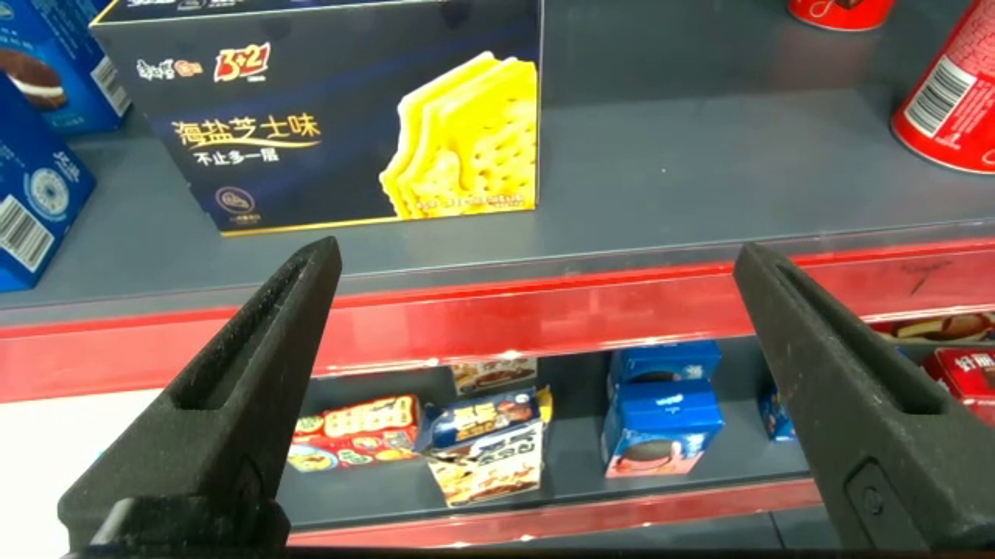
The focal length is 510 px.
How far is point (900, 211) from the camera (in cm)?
25.0
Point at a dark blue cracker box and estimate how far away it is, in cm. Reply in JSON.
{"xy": [47, 180], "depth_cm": 24.5}
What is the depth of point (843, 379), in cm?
8.3
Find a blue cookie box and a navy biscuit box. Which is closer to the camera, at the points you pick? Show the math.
Blue cookie box: at (661, 410), depth: about 48.2 cm
Navy biscuit box: at (339, 111), depth: about 20.4 cm
Compare the depths: 20.4 < 48.2
Answer: navy biscuit box
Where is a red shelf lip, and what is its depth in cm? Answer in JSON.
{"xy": [412, 328], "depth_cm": 23.7}
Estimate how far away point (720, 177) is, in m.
0.27
